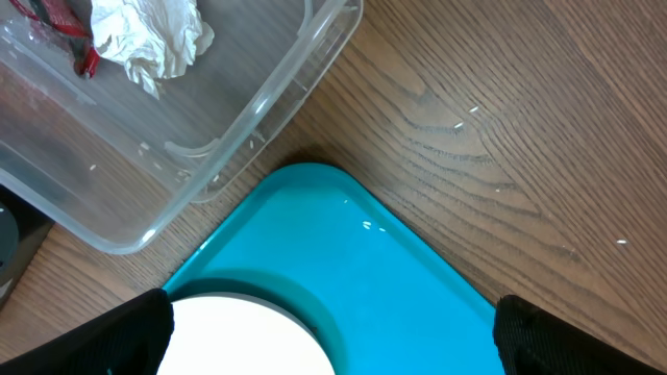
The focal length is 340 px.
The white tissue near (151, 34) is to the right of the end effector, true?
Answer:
no
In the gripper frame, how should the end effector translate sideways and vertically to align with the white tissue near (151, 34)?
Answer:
10.2 centimeters to the left, 6.7 centimeters up
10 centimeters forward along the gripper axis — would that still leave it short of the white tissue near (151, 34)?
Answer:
yes
